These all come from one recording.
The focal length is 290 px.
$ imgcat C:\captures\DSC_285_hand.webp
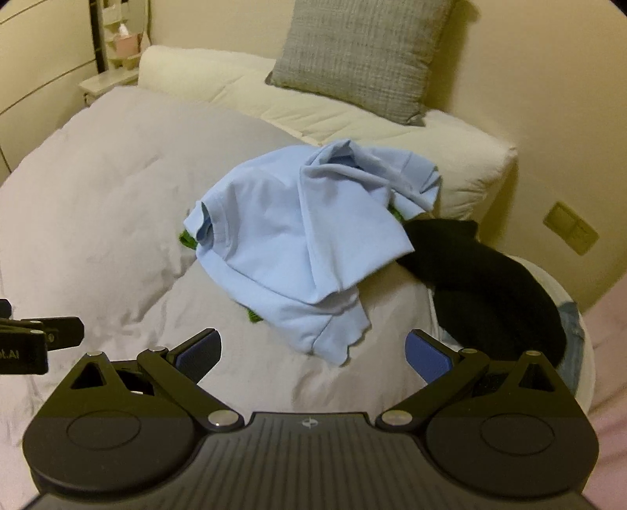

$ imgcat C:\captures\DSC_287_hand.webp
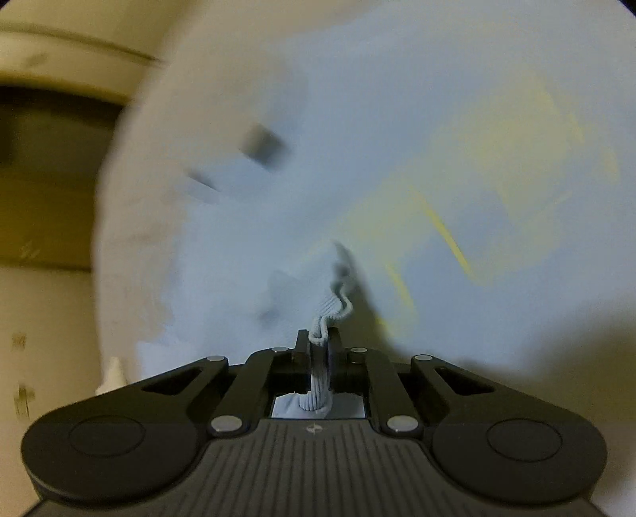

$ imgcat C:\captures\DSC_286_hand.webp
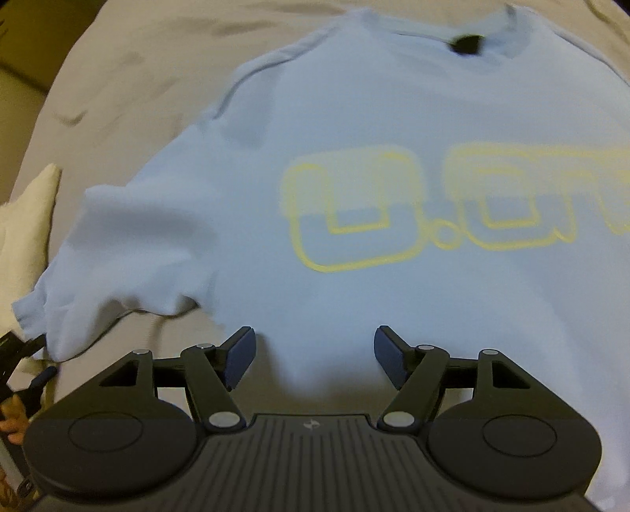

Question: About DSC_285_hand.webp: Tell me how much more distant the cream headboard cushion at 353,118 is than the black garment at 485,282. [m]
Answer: 0.156 m

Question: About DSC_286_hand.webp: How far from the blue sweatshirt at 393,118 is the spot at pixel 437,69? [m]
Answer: 0.073 m

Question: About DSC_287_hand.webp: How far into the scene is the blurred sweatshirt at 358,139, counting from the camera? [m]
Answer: 0.172 m

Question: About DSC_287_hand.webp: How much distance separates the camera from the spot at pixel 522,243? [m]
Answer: 0.106 m

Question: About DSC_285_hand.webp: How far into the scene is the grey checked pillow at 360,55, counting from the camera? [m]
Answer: 0.488 m

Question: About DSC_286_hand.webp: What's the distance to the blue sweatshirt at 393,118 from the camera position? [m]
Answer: 0.188 m

